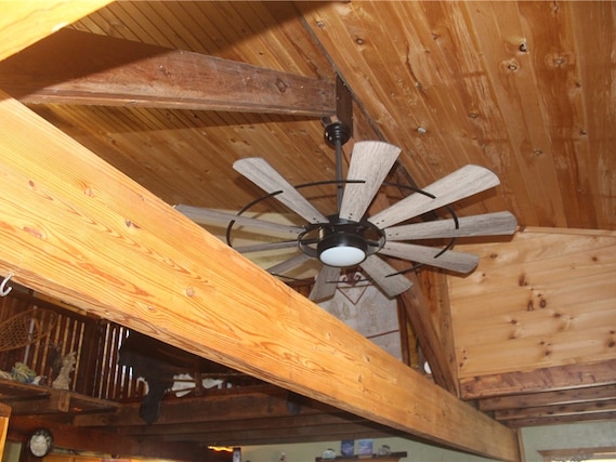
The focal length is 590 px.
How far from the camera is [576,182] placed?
142 inches

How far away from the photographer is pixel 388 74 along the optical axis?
9.57ft

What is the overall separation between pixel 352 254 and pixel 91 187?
5.57 feet

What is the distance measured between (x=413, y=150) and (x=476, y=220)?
2.41ft

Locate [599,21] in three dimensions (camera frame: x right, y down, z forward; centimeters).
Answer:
(112, -81, 231)

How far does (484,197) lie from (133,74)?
8.68 feet

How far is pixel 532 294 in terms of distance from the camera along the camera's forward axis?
4.43 m

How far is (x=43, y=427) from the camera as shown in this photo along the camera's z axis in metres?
5.54

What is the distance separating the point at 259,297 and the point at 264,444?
6.00m

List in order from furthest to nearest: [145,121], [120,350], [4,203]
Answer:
1. [120,350]
2. [145,121]
3. [4,203]

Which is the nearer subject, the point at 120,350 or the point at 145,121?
the point at 145,121

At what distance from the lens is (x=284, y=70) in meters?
3.15

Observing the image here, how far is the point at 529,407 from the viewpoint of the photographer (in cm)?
550

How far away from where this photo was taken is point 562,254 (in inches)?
173

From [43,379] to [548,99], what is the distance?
4828 millimetres

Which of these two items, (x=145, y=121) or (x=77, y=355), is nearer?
(x=145, y=121)

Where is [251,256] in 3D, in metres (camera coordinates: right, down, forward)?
(-0.68, 0.31, 7.10)

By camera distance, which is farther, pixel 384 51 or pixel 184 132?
pixel 184 132

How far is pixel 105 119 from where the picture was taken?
3.84 meters

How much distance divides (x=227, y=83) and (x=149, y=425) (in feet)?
14.8

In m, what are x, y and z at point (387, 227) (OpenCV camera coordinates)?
(0.41, -0.02, 3.08)

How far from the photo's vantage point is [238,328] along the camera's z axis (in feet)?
6.47

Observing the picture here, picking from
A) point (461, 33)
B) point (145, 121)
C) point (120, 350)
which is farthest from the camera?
point (120, 350)
